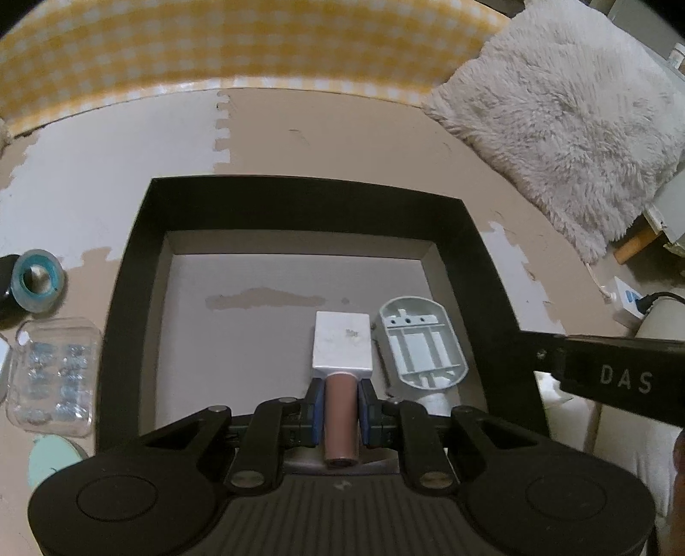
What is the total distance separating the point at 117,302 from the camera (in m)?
0.112

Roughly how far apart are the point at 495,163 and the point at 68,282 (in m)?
0.506

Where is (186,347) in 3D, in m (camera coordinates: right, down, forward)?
(-0.091, 0.021, 0.173)

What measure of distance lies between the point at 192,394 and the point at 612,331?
45.1 cm

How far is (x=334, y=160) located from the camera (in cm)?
30.0

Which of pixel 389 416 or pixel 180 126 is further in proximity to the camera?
pixel 180 126

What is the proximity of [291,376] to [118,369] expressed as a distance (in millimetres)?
97

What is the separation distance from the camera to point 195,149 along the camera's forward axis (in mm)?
266

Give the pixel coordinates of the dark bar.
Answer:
(623,381)

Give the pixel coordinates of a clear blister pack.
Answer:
[53, 377]

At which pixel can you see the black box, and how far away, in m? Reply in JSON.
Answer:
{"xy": [299, 201], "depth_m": 0.183}

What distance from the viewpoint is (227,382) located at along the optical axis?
0.556 ft

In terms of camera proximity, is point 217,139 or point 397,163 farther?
point 397,163

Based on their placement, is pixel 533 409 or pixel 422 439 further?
pixel 533 409

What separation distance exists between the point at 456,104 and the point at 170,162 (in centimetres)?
40.6

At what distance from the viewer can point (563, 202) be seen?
33.8 centimetres

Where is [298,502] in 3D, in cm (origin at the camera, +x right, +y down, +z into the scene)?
(-0.8, 3.7, 5.4)

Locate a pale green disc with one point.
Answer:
(53, 464)

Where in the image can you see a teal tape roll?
[37,280]

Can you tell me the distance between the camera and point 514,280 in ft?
0.917

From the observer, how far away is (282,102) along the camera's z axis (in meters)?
0.348

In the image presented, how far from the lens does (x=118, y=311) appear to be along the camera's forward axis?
114 mm
